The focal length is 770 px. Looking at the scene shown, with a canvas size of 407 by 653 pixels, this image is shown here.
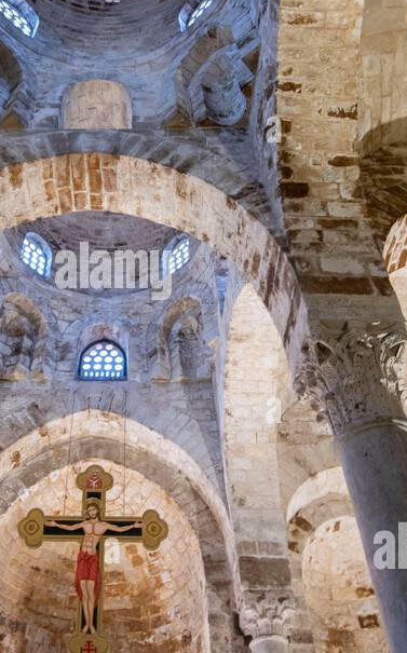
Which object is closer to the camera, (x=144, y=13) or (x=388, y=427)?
(x=388, y=427)

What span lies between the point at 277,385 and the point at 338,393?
201 inches

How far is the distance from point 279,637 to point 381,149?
5762 millimetres

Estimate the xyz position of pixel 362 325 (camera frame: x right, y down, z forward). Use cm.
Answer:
(123, -1, 624)

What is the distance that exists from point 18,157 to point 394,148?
13.2ft

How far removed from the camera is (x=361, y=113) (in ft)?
26.3

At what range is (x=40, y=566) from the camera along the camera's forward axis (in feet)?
40.9

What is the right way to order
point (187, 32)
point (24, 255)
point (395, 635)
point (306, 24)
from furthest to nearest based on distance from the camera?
point (24, 255)
point (187, 32)
point (306, 24)
point (395, 635)

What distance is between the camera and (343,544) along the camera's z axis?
12.1 meters

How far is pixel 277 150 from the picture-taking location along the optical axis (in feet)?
24.7

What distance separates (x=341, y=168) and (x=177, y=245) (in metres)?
6.86

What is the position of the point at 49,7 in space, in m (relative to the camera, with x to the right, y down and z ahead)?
(-2.61, -5.39, 12.69)

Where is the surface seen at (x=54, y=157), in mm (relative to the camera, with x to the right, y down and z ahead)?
(-1670, -1894, 8427)

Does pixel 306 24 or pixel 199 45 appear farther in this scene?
pixel 199 45

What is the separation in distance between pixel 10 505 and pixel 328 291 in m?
7.19

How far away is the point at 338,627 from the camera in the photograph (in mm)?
12178

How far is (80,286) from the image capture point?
1412cm

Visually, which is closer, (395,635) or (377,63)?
(395,635)

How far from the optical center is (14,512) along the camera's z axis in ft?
38.8

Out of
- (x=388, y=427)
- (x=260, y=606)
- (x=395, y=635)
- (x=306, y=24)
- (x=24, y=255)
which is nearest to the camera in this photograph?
(x=395, y=635)

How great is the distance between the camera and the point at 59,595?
12.5 m

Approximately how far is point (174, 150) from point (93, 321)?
5.57 metres

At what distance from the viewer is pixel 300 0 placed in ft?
24.4
